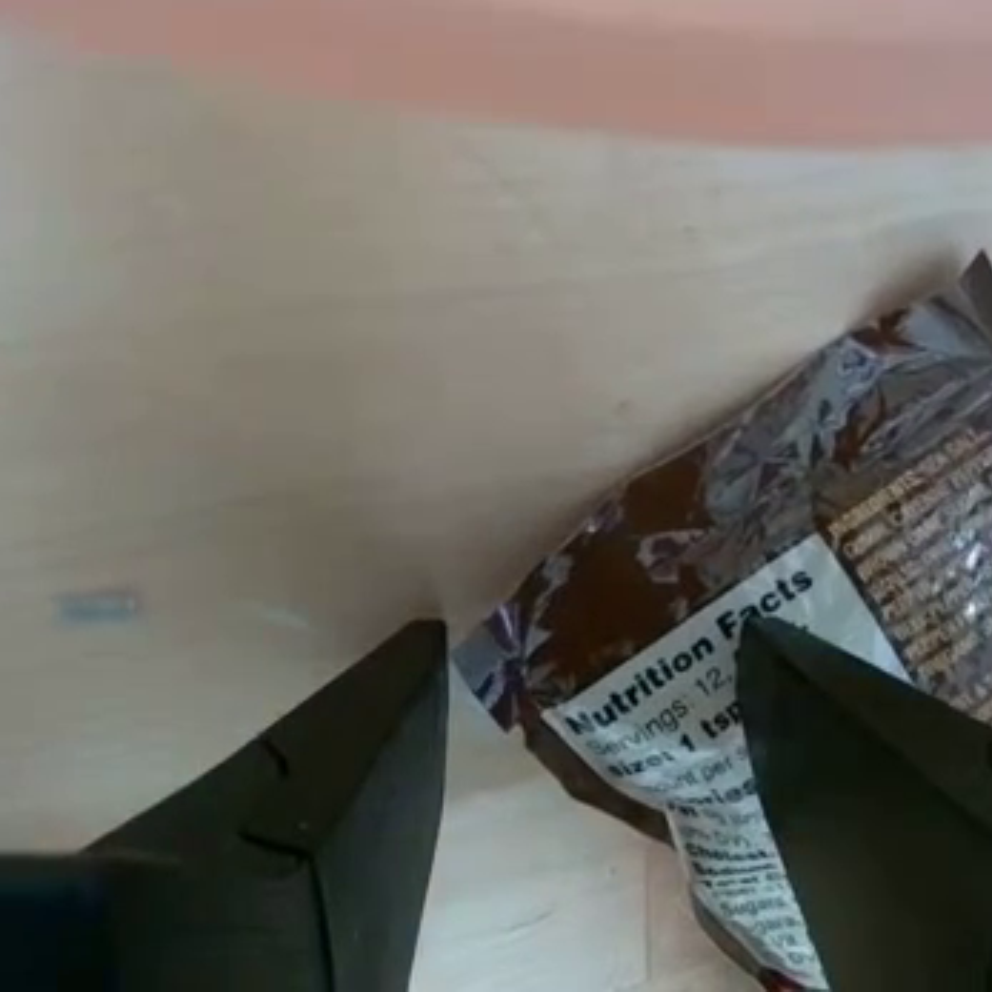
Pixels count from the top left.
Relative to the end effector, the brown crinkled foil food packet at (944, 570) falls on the right.
